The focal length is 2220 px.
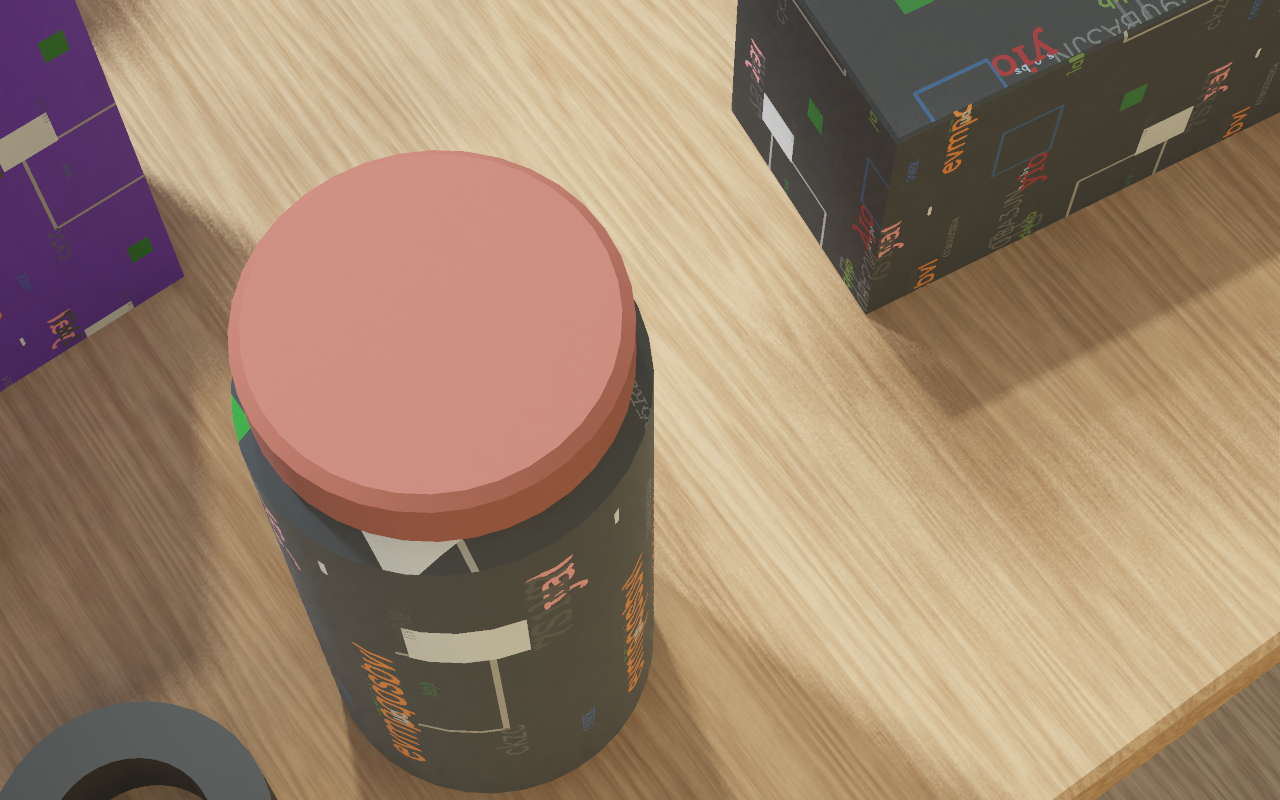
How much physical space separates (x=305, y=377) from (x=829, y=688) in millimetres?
169

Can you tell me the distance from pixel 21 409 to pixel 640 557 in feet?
0.555

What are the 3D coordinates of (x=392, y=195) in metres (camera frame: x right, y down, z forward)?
(-0.037, -0.031, 0.334)

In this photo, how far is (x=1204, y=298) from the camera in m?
0.490

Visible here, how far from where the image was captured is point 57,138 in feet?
1.399

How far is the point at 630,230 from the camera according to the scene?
1.634 ft

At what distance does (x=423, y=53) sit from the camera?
51.9cm

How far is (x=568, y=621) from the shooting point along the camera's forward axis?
0.364 m

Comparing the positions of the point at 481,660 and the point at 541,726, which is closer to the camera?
the point at 481,660

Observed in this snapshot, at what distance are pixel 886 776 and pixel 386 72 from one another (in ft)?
0.656

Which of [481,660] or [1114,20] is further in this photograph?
[1114,20]

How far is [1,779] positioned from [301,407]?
0.545ft

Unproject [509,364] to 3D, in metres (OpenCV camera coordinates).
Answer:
(-0.019, -0.005, 0.322)

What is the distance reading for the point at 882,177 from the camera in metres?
0.440

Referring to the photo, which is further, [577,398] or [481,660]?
[481,660]

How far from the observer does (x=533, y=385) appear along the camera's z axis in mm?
320

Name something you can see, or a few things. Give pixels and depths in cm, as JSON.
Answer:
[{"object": "jar", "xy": [456, 459], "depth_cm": 31.5}]

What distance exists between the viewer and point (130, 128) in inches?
20.09
